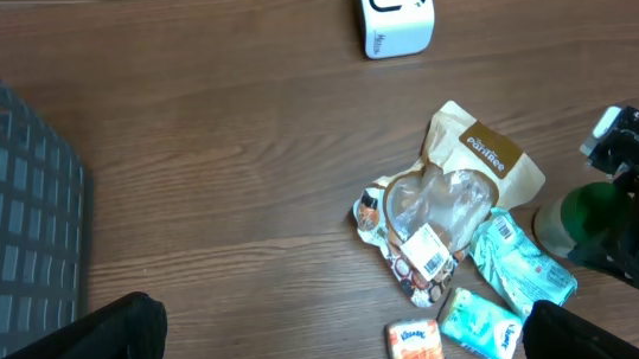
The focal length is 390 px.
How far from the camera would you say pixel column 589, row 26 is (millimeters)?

534

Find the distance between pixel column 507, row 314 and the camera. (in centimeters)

38.5

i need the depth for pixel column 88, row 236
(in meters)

0.442

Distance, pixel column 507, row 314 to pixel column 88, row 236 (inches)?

18.2

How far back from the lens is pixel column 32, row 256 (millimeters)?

324

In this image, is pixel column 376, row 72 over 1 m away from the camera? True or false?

false

